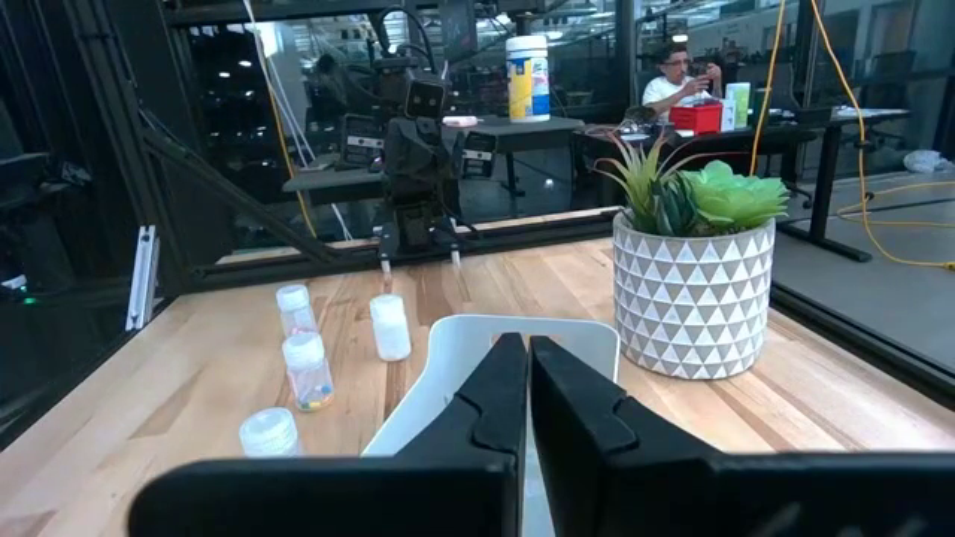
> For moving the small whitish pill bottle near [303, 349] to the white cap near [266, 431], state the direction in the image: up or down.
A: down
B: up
A
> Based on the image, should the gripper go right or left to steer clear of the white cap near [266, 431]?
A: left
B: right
B
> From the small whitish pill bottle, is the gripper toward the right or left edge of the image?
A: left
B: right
B
